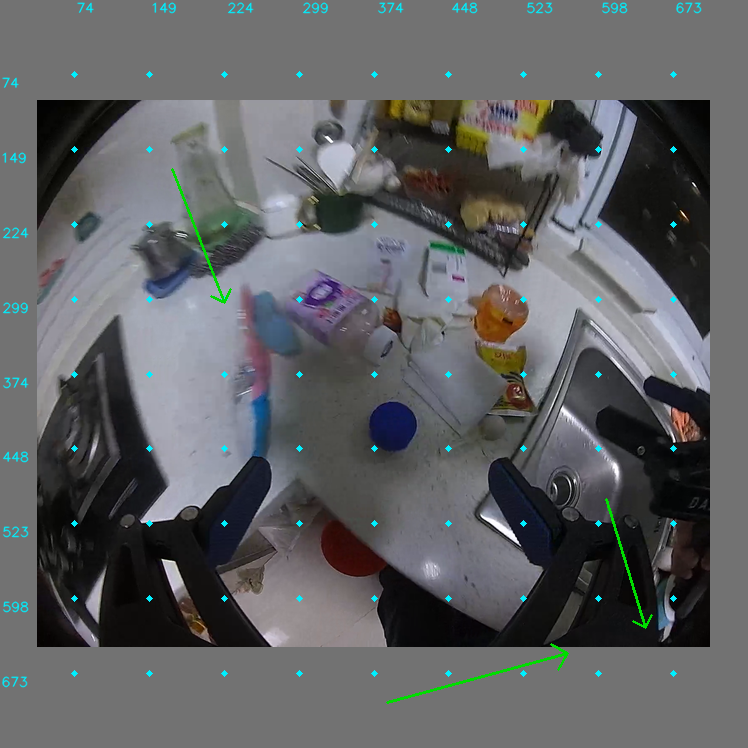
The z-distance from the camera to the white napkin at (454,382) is 26.6 cm.
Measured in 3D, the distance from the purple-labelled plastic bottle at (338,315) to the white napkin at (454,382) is 13.8 cm.
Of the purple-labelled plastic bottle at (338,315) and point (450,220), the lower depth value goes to the purple-labelled plastic bottle at (338,315).
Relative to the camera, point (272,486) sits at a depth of 21.2 cm.
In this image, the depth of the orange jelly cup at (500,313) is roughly 24.4 cm.
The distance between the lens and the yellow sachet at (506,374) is 26.3 cm.
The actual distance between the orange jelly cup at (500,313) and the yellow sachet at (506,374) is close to 6.9 cm.
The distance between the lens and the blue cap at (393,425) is 22.2 cm.
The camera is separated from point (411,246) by 37.5 cm.
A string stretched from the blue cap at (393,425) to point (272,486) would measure 12.6 cm.
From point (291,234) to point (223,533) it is 43.5 cm.
